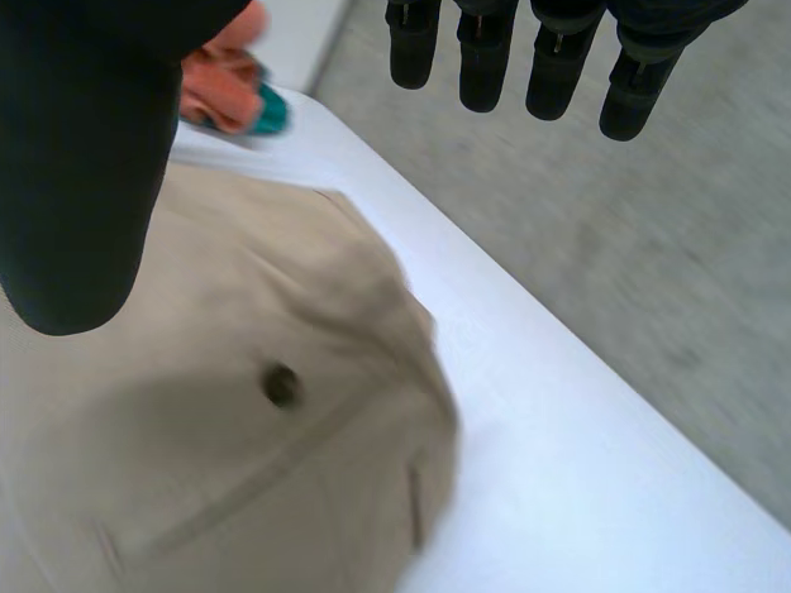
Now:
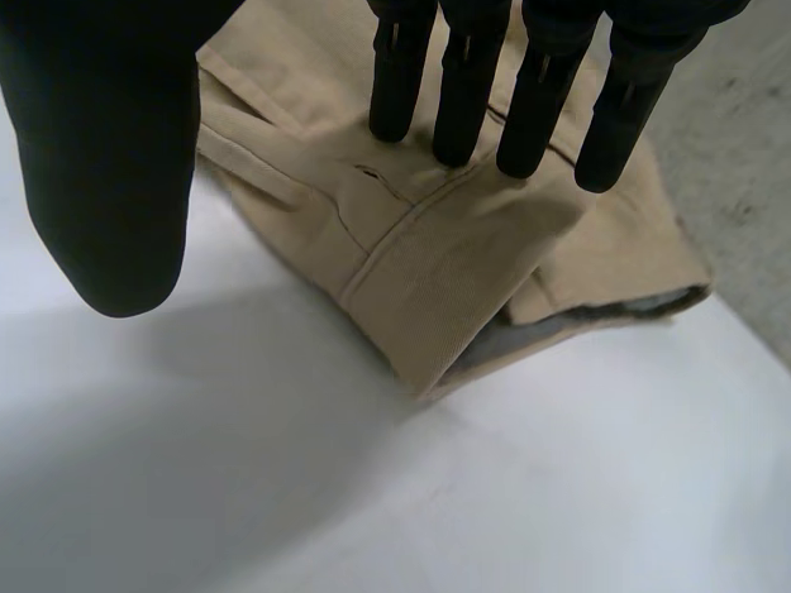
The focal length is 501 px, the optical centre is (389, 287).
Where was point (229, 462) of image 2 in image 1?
out of view
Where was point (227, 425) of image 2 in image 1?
out of view
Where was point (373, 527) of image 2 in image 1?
out of view
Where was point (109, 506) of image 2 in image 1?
out of view
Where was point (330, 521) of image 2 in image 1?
out of view
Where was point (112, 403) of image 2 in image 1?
out of view
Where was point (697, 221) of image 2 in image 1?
[644, 371]
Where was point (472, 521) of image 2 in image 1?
out of view
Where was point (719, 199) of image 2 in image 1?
[658, 351]
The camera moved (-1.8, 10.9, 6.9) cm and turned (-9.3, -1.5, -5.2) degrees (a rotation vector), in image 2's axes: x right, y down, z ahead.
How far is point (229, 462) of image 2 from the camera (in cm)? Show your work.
Match in image 1: out of view, so can't triangulate
Estimated depth ≈ 17.7 cm
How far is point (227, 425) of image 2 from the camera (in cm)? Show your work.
Match in image 1: out of view, so can't triangulate
Estimated depth ≈ 18.4 cm
